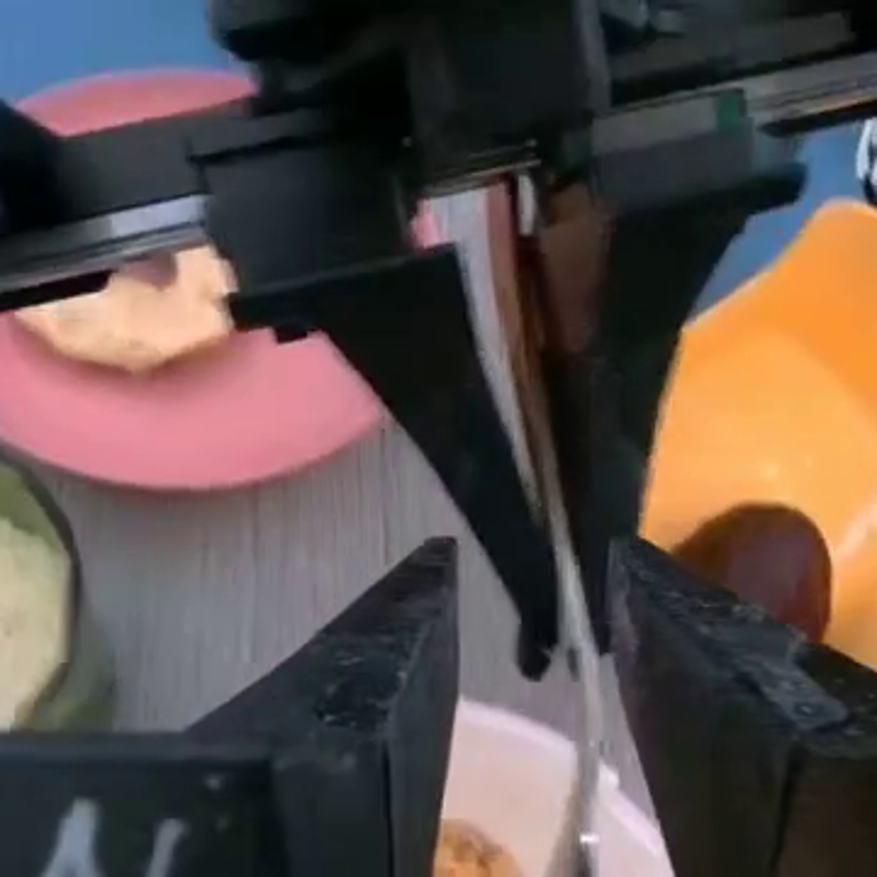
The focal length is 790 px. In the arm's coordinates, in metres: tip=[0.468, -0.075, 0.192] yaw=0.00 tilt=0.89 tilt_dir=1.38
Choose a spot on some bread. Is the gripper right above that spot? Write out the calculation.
Bread: at (130, 327)
Where the gripper would land: (503, 626)
Gap right in the image ≈ -0.106 m
Gap up in the image ≈ 0.150 m
Image right, in the arm's axes = (cos(yaw), sin(yaw)) = (cos(0.00), sin(0.00)) = (1.000, 0.000)
Image up, in the arm's axes = (-sin(yaw), cos(yaw)) = (0.000, 1.000)
Move = gap right × image right + gap up × image up = -0.106 × (1.000, 0.000) + 0.150 × (0.000, 1.000) = (-0.106, 0.150) m
Target = tip + move = (0.468, -0.075) + (-0.106, 0.150) = (0.362, 0.075) m
Length of the move = √((-0.106)² + 0.150²) = 0.184 m
Lined up (within 0.02 m)? 0.184 ≥ 0.02, so no
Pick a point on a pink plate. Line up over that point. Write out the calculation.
Pink plate: at (249, 410)
Where the gripper would land: (503, 626)
Gap right in the image ≈ -0.059 m
Gap up in the image ≈ 0.130 m
Image right, in the arm's axes = (cos(yaw), sin(yaw)) = (cos(0.00), sin(0.00)) = (1.000, 0.000)
Image up, in the arm's axes = (-sin(yaw), cos(yaw)) = (0.000, 1.000)
Move = gap right × image right + gap up × image up = -0.059 × (1.000, 0.000) + 0.130 × (0.000, 1.000) = (-0.059, 0.130) m
Target = tip + move = (0.468, -0.075) + (-0.059, 0.130) = (0.409, 0.055) m
Length of the move = √((-0.059)² + 0.130²) = 0.143 m
Lined up already (within 0.02 m)? 0.143 ≥ 0.02, so no
